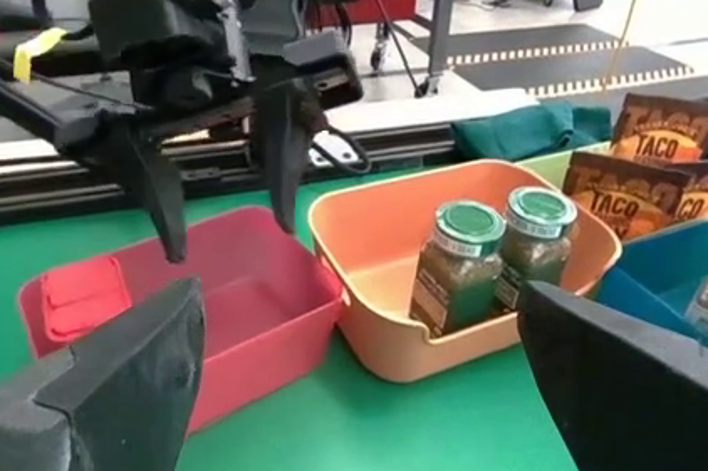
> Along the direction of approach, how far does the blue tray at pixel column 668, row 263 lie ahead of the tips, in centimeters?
29.4 centimeters along the approach axis.
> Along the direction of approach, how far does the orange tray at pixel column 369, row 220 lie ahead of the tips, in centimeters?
31.8 centimeters along the approach axis.
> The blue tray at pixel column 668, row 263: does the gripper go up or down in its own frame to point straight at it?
For pointing at the blue tray at pixel column 668, row 263, the required vertical shift in the tool frame is down.
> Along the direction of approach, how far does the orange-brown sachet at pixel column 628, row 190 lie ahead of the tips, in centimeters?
28.9 centimeters along the approach axis.
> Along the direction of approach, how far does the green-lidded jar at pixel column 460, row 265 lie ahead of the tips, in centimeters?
21.4 centimeters along the approach axis.
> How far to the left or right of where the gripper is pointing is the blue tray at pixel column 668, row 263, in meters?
About 0.272 meters to the right.
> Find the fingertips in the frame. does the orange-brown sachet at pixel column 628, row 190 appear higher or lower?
In the frame, the orange-brown sachet at pixel column 628, row 190 appears higher than the fingertips.
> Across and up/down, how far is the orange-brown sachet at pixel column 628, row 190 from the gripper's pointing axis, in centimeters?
Move the gripper 22.3 centimeters to the right and 7.4 centimeters down.
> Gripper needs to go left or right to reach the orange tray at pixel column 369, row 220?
It's right for the orange tray at pixel column 369, row 220.
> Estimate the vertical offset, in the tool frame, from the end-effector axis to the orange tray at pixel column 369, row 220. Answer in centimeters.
In gripper coordinates, the vertical correction needed to align with the orange tray at pixel column 369, row 220 is 11.0 centimeters down.
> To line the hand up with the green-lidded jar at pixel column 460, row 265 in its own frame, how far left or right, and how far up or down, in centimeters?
In the gripper frame, pointing the fingers straight at the green-lidded jar at pixel column 460, row 265 calls for a shift of 8.1 centimeters to the right and 9.9 centimeters down.
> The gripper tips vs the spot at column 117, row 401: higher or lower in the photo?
In the photo, the gripper tips appear higher than the spot at column 117, row 401.
